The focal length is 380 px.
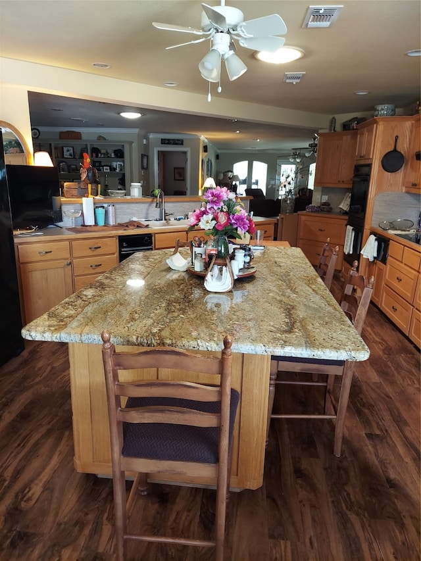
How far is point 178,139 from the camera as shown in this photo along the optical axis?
1038cm

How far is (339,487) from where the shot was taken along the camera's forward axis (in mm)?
1826

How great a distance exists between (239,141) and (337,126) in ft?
20.7

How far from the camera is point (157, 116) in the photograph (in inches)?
277

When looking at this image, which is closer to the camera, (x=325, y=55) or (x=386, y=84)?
(x=325, y=55)

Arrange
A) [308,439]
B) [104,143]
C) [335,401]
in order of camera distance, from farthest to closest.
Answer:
[104,143] → [335,401] → [308,439]

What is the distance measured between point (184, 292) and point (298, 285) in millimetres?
682

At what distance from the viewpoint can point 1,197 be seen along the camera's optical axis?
107 inches

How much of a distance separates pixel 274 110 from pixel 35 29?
3.66 metres

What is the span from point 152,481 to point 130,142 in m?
8.66

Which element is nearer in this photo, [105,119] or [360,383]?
[360,383]

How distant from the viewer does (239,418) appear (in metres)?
1.65

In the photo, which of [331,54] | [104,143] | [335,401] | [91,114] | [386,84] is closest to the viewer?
[335,401]

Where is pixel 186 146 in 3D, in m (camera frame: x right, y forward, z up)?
(-0.67, 10.47, 3.72)

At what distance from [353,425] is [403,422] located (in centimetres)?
33

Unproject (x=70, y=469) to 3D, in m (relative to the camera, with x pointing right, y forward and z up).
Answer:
(-0.71, 1.89, -0.95)

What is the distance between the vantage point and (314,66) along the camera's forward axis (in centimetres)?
345

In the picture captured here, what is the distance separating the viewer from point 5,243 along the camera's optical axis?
2.82 m

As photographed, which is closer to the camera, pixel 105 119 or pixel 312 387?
pixel 312 387

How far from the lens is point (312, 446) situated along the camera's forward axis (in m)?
2.10

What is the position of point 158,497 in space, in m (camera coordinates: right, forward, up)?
(-0.24, 1.75, -1.00)

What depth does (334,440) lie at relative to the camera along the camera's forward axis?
2.08 metres

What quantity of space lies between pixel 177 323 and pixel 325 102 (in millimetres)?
4709
